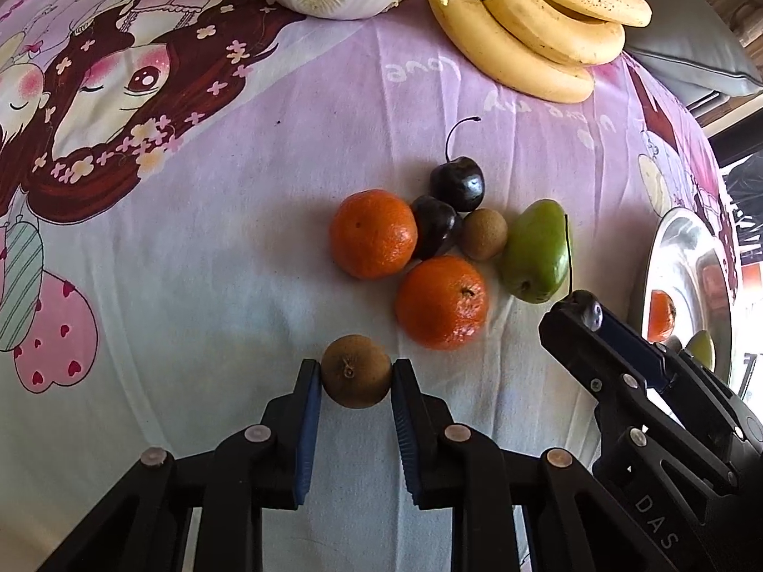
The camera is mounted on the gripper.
<question>is the brown fruit thinner than 0.4 inches across</question>
<answer>No.</answer>
